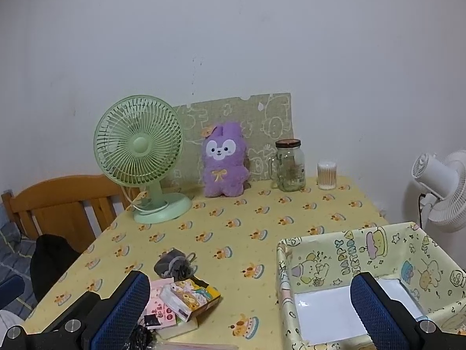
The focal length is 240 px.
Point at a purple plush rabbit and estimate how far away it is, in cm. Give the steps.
Location: (226, 174)
Edge pixels: (224, 123), (226, 196)
Apparent size = √((226 - 224)² + (196 - 123)²) = 73 px
Actual size ≈ 22.0 cm
Distance = focal length · actual size / apparent size = 240 · 22.0 / 73 = 72.3 cm
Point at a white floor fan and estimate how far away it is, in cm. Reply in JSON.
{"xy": [453, 183], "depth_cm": 56.5}
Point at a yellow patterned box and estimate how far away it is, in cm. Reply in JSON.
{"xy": [318, 266], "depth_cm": 29.5}
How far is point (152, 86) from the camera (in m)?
0.68
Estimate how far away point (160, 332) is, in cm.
26.5
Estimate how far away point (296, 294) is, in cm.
31.2
